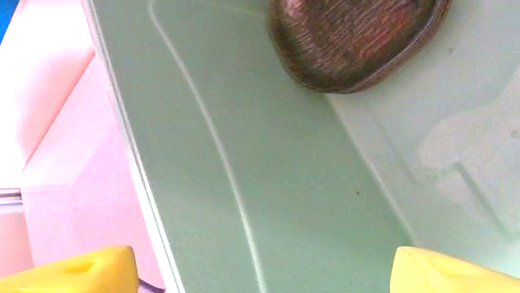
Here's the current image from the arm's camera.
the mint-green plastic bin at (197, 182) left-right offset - Left: 35 millimetres.
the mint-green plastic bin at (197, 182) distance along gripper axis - 115 millimetres.
